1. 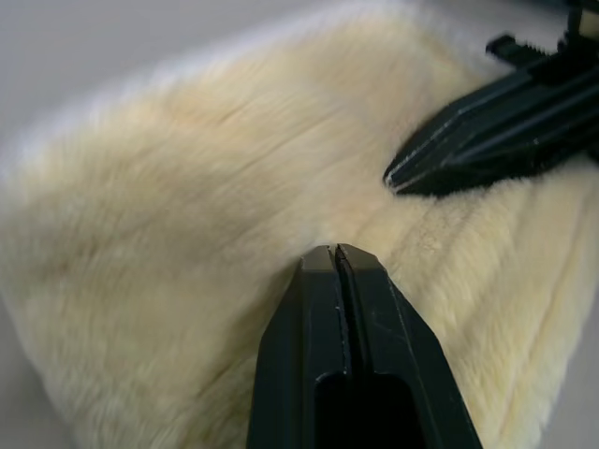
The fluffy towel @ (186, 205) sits 87 millimeters from the camera.
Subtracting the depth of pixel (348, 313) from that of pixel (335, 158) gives 44 millimeters.
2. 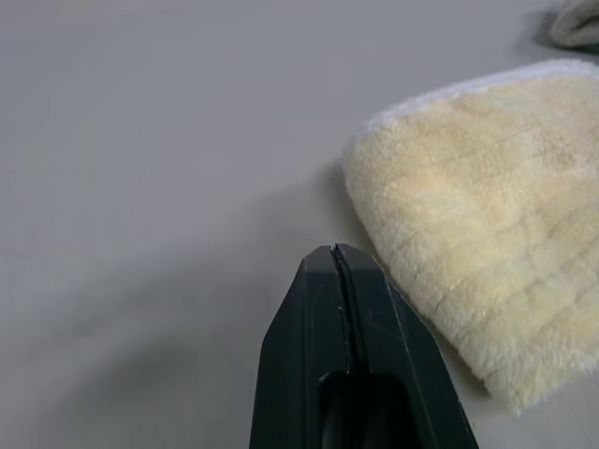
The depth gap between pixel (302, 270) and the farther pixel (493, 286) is 37 millimeters.
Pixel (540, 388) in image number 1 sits 83 millimeters from the camera.
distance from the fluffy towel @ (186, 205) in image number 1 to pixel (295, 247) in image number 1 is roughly 28 millimeters
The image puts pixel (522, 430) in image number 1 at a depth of 78 millimeters.
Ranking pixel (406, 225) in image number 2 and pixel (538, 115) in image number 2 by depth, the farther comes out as pixel (538, 115) in image number 2.
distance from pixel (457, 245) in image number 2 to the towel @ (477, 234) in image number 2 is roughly 12 millimeters
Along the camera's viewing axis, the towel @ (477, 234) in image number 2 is 128 millimeters out.
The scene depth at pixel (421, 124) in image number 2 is 141 millimeters.
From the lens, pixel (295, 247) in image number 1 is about 94 millimeters away.
